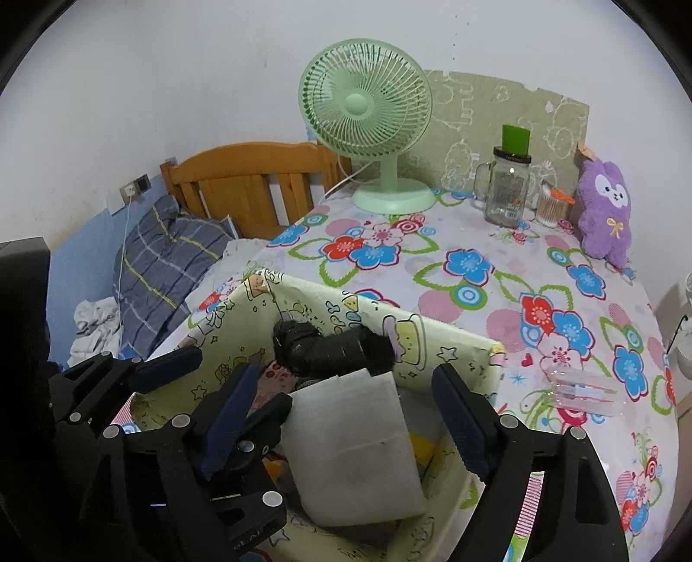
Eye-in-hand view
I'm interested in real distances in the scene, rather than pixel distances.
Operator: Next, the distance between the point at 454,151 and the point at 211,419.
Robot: 24.6 in
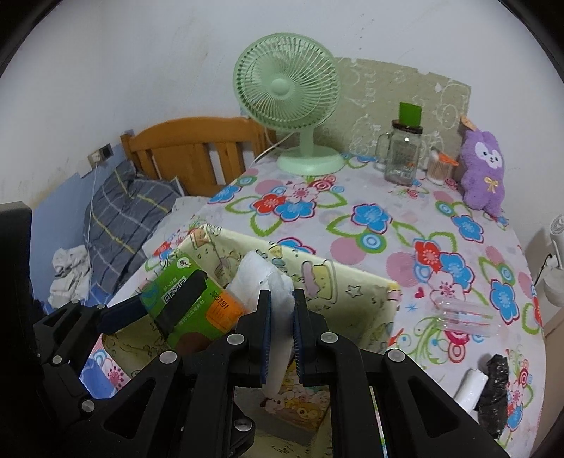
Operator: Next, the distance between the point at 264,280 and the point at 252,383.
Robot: 3.2 in
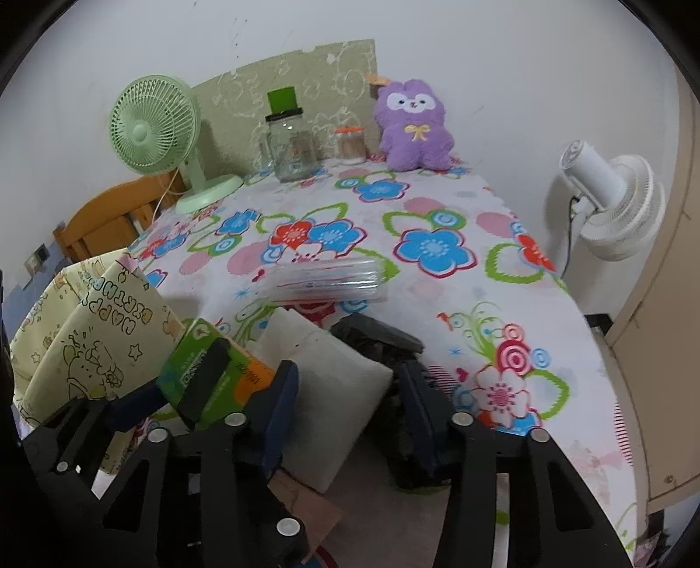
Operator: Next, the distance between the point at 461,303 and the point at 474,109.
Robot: 20.8 in
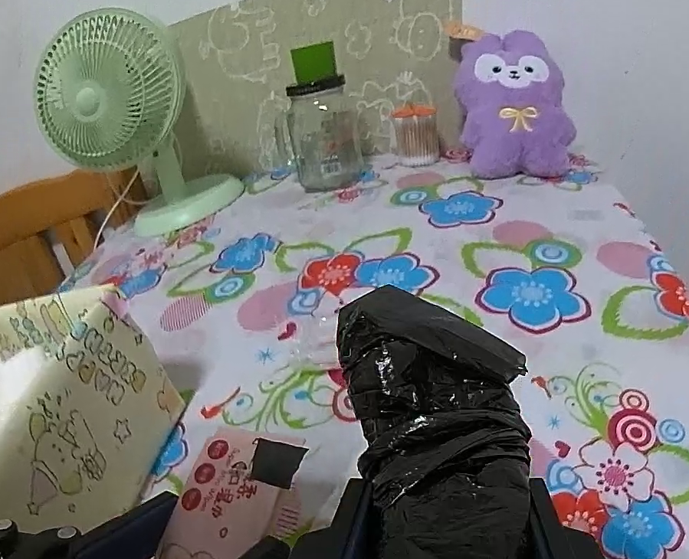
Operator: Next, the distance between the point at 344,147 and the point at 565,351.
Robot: 15.6 in
